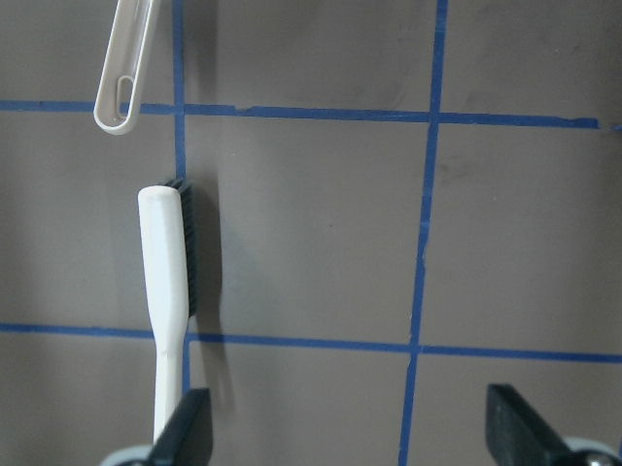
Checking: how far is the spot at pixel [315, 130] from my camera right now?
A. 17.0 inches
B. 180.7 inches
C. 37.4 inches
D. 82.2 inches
A.
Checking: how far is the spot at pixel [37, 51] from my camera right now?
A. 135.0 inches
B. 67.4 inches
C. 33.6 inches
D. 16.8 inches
D.
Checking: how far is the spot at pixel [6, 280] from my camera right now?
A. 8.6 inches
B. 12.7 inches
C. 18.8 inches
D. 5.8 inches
C.
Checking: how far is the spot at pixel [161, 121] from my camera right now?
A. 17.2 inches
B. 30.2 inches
A.
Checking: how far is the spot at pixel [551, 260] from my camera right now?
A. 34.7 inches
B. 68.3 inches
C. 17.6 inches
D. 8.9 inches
C.
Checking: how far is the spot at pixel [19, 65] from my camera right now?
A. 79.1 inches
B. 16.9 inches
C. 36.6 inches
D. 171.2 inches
B.
